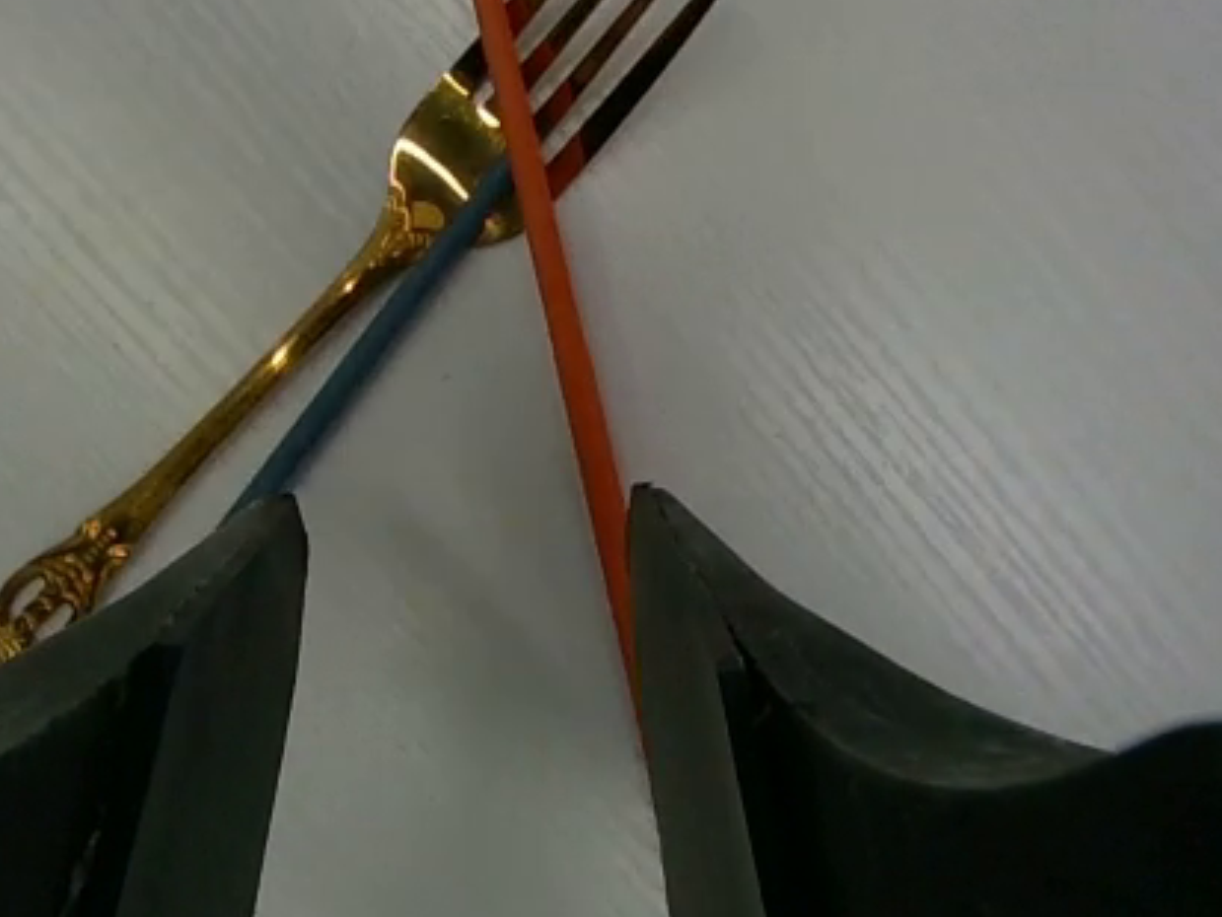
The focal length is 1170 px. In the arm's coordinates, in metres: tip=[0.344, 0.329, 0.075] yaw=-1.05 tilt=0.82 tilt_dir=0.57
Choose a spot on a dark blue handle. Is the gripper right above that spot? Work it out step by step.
Dark blue handle: pixel (347, 377)
Where the gripper would land: (488, 466)
Offset right in the picture ~ -0.022 m
Offset up in the picture ~ 0.015 m
Picture right, in the arm's axes = (cos(yaw), sin(yaw)) = (cos(-1.05), sin(-1.05)) = (0.498, -0.867)
Picture up, in the arm's axes = (-sin(yaw), cos(yaw)) = (0.867, 0.498)
Move = offset right * picture right + offset up * picture up = -0.022 * (0.498, -0.867) + 0.015 * (0.867, 0.498) = (0.002, 0.027) m
New position = tip + move = (0.344, 0.329) + (0.002, 0.027) = (0.346, 0.356) m
Distance to move = sqrt(0.002**2 + 0.027**2) = 0.027 m
Lined up (within 0.02 m)? 0.027 >= 0.02, so no
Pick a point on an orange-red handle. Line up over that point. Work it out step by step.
Orange-red handle: pixel (537, 223)
Where the gripper would land: (488, 466)
Offset right in the picture ~ 0.008 m
Offset up in the picture ~ 0.039 m
Picture right, in the arm's axes = (cos(yaw), sin(yaw)) = (cos(-1.05), sin(-1.05)) = (0.498, -0.867)
Picture up, in the arm's axes = (-sin(yaw), cos(yaw)) = (0.867, 0.498)
Move = offset right * picture right + offset up * picture up = 0.008 * (0.498, -0.867) + 0.039 * (0.867, 0.498) = (0.038, 0.012) m
New position = tip + move = (0.344, 0.329) + (0.038, 0.012) = (0.382, 0.341) m
Distance to move = sqrt(0.038**2 + 0.012**2) = 0.040 m
Lined up before moving (within 0.02 m)? 0.040 >= 0.02, so no
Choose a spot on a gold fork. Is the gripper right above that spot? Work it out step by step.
Gold fork: pixel (412, 193)
Where the gripper would land: (488, 466)
Offset right in the picture ~ -0.011 m
Offset up in the picture ~ 0.045 m
Picture right, in the arm's axes = (cos(yaw), sin(yaw)) = (cos(-1.05), sin(-1.05)) = (0.498, -0.867)
Picture up, in the arm's axes = (-sin(yaw), cos(yaw)) = (0.867, 0.498)
Move = offset right * picture right + offset up * picture up = -0.011 * (0.498, -0.867) + 0.045 * (0.867, 0.498) = (0.034, 0.032) m
New position = tip + move = (0.344, 0.329) + (0.034, 0.032) = (0.378, 0.361) m
Distance to move = sqrt(0.034**2 + 0.032**2) = 0.047 m
Lined up (within 0.02 m)? 0.047 >= 0.02, so no
